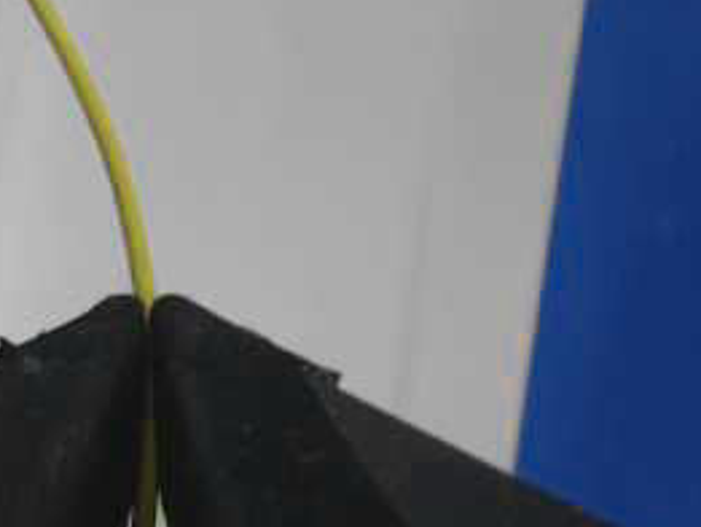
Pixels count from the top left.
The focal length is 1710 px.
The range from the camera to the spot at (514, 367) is 0.26 m.
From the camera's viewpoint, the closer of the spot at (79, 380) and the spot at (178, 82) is the spot at (79, 380).
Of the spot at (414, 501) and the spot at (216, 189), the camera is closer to the spot at (414, 501).
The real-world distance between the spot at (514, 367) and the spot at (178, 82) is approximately 0.07 m.
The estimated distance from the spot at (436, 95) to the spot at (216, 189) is 0.04 m.
